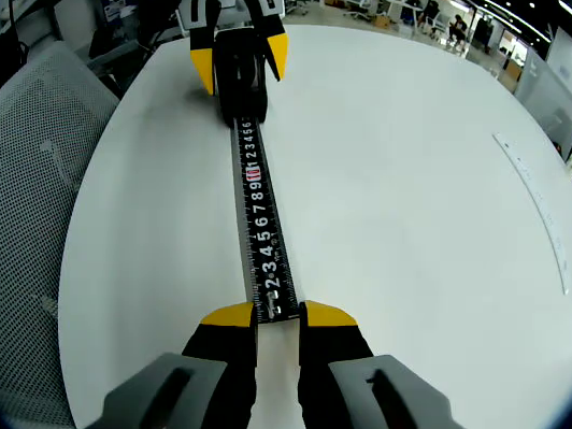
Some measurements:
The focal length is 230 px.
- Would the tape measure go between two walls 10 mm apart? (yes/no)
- No.
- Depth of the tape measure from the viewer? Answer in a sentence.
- It's about 116 mm away.
